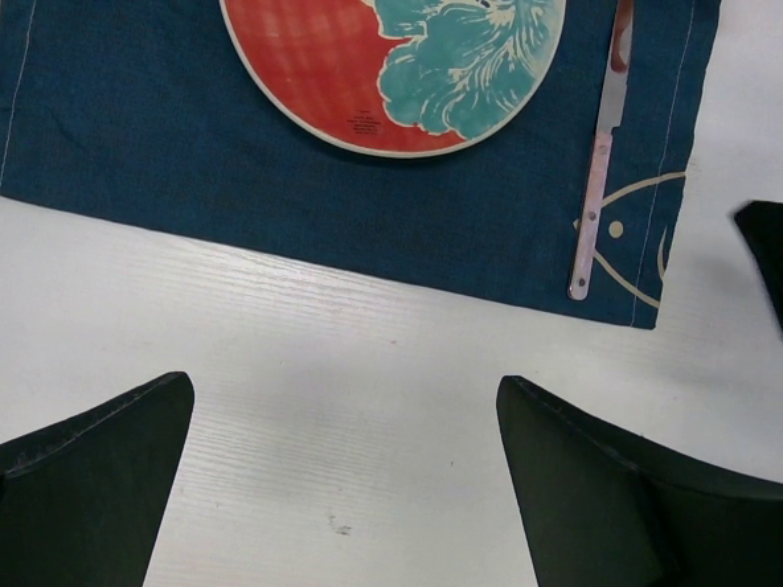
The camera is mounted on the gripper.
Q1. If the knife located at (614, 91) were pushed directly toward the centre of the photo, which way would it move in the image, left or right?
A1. left

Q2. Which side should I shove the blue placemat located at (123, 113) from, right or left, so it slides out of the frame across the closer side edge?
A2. right

